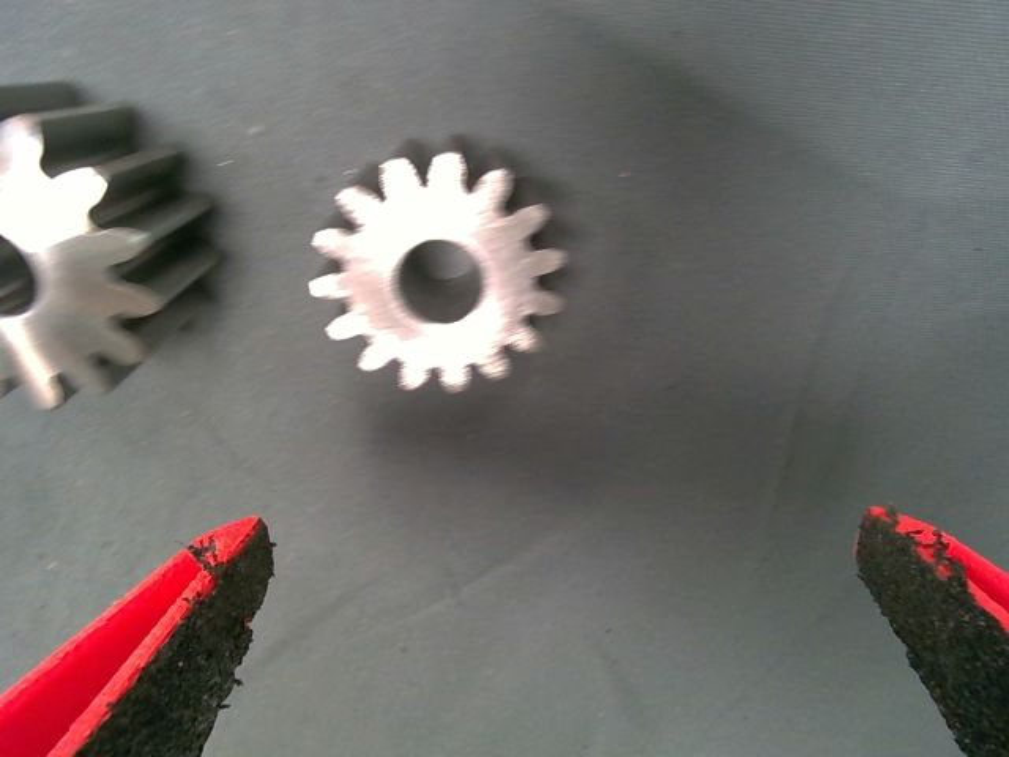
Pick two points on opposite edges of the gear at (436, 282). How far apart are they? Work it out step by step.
True size ≈ 3.8 cm
Edges: (434, 369), (441, 154)
Size in the image = √((441 − 434)² + (369 − 154)²) = 215 px
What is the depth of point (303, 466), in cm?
14.9
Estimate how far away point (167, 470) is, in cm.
14.7
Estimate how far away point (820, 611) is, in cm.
18.3
